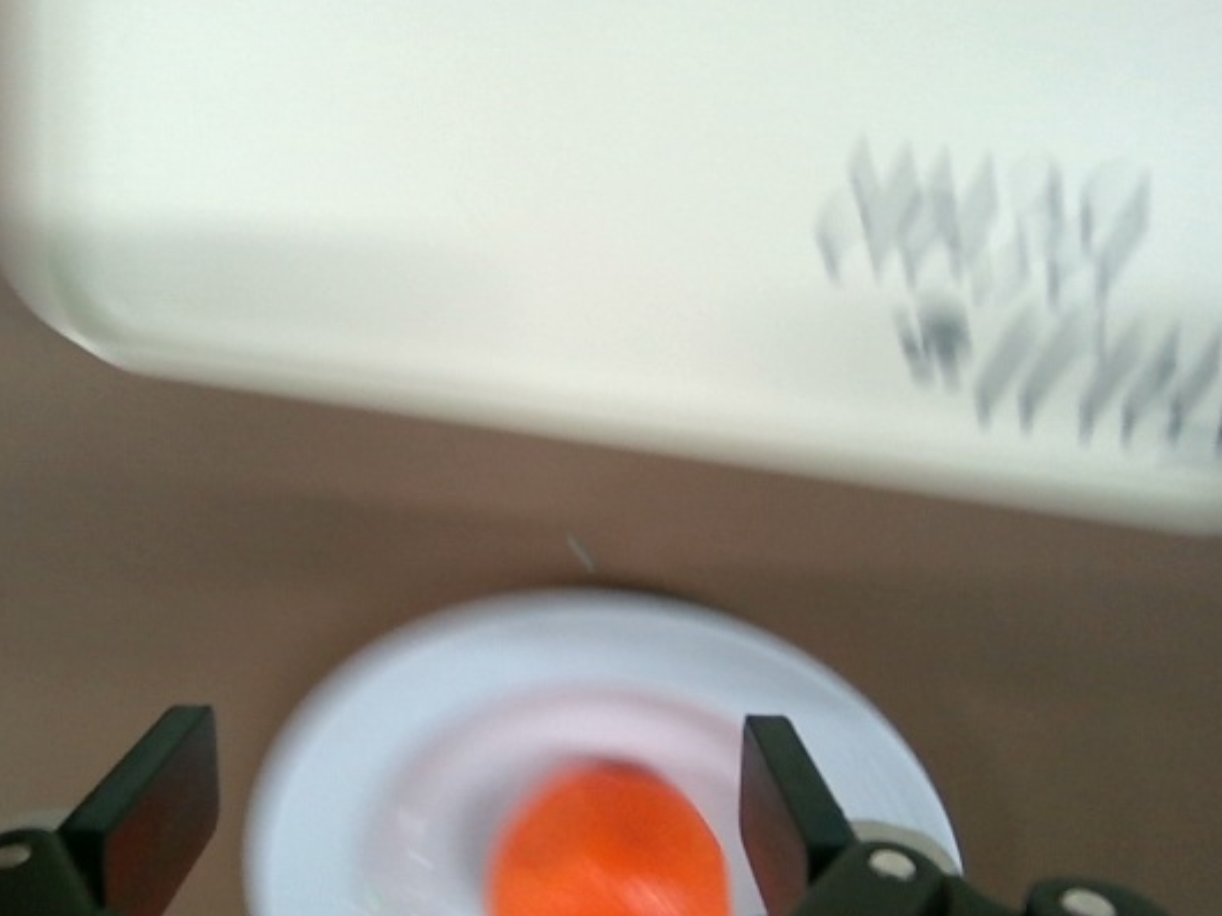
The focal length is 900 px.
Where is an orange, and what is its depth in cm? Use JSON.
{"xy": [611, 866], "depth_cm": 24.9}
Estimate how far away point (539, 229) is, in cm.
25.0
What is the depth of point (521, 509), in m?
0.277
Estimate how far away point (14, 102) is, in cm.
26.3
